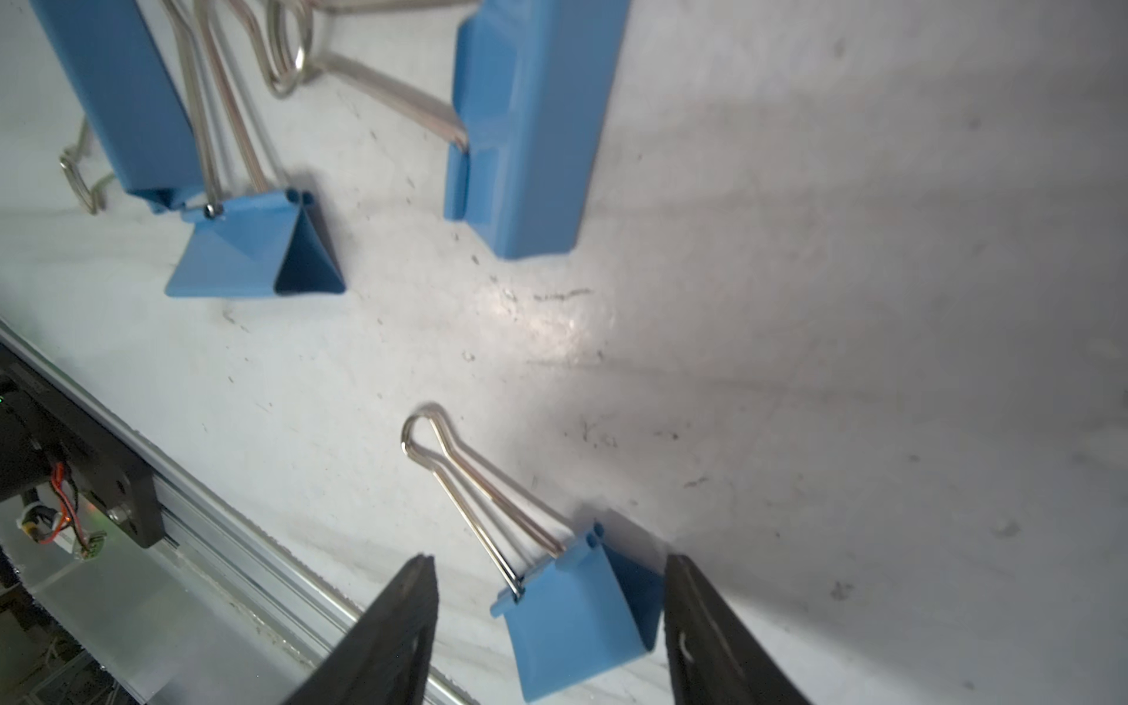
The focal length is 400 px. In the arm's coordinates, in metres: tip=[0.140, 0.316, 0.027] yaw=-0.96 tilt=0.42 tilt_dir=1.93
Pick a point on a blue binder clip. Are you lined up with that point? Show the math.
Blue binder clip: pixel (581, 608)
Going straight down, the gripper lands at: (567, 550)
Offset right in the picture ≈ 0.006 m
Offset up in the picture ≈ -0.011 m
Picture right, in the arm's axes = (cos(yaw), sin(yaw)) = (cos(-0.96), sin(-0.96)) = (0.574, -0.819)
Picture up, in the arm's axes = (-sin(yaw), cos(yaw)) = (0.819, 0.574)
Move = offset right · picture right + offset up · picture up = 0.006 · (0.574, -0.819) + (-0.011) · (0.819, 0.574) = (-0.006, -0.011) m
Goal = tip + move = (0.140, 0.316) + (-0.006, -0.011) = (0.134, 0.305) m
Length of the move = √((-0.006)² + (-0.011)²) = 0.013 m
Lined up (within 0.02 m)? 0.013 < 0.02, so yes
